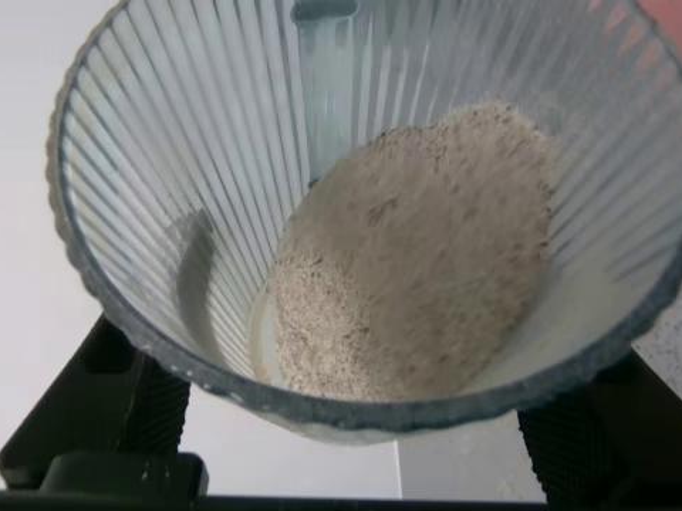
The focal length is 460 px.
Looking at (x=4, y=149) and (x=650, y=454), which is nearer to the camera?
(x=650, y=454)

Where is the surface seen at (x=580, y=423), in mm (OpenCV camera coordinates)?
(40, 28, 80)

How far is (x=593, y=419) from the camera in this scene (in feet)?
0.251

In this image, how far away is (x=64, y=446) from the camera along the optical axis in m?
0.064

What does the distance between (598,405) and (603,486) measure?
0.039ft

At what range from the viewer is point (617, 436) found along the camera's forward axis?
73 mm

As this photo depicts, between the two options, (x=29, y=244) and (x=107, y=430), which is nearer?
(x=107, y=430)

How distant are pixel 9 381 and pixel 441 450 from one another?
530 mm

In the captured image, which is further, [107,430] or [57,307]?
[57,307]

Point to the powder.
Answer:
[411,270]

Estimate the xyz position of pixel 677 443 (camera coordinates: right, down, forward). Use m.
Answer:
(0.049, 0.028, 0.072)

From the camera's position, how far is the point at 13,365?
1.406 ft

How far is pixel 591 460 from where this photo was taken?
0.077 meters

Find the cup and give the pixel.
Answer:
[172, 169]

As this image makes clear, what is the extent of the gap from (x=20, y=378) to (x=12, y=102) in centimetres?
26.8

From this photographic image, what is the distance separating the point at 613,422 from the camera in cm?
7.4

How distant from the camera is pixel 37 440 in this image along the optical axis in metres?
0.064

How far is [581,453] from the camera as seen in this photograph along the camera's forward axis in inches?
3.12
